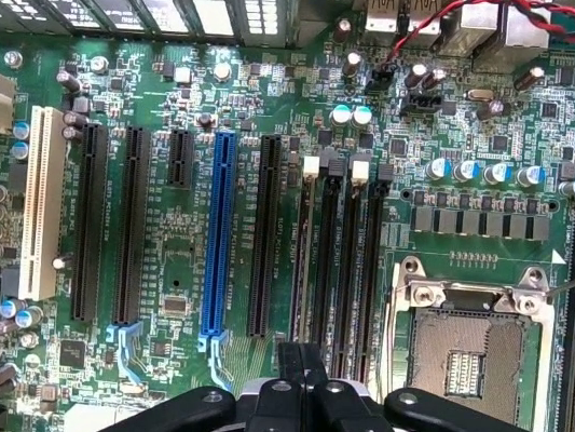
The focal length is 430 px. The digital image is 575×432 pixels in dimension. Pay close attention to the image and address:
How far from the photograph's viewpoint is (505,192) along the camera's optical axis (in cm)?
19.9

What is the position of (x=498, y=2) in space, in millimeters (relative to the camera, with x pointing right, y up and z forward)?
(82, 83, 173)

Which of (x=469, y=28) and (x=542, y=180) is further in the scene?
(x=542, y=180)

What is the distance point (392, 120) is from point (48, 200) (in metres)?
0.160

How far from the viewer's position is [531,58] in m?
0.184

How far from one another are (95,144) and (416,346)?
0.171 metres

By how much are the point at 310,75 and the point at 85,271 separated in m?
0.136

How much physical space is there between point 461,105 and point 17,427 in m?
0.258

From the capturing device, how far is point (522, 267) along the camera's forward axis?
7.77 inches

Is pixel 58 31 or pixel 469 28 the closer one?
pixel 469 28

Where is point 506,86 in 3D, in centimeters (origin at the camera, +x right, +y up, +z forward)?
(10.0, 5.9, 20.1)

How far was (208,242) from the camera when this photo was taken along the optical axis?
0.188 metres

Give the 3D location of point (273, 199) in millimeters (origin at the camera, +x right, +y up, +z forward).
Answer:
(-6, 7, 191)

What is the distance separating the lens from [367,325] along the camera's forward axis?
191 millimetres

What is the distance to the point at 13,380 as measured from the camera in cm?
19.1

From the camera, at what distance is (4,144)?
19.5 cm

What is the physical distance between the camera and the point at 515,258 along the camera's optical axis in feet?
0.648

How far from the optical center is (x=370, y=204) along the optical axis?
19.3 cm

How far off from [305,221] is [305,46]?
0.267 ft

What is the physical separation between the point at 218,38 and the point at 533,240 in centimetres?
16.9

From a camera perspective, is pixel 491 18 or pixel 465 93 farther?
pixel 465 93
